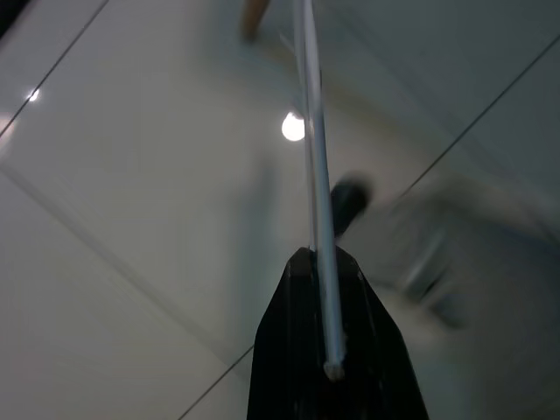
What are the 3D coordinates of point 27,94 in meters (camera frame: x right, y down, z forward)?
(-0.446, -0.200, 0.617)

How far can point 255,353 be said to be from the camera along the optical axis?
70mm

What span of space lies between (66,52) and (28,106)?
11.4cm

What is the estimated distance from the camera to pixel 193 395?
689 millimetres

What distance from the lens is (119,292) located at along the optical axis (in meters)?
0.660

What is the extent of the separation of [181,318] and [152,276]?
96 millimetres

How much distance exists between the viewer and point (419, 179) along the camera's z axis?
610mm

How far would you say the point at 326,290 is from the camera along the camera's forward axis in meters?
0.075

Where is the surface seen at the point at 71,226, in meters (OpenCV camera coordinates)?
(-0.384, 0.029, 0.642)

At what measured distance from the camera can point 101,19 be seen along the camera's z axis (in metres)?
0.604

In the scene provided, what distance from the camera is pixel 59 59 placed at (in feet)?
2.001

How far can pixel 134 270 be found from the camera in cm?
65.1

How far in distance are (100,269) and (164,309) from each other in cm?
13.8

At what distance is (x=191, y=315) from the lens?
661mm

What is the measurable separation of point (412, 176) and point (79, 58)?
607mm

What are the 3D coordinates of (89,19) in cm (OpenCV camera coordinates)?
(-33.0, -32.3, 60.3)

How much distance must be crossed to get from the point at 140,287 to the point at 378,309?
2.155 ft
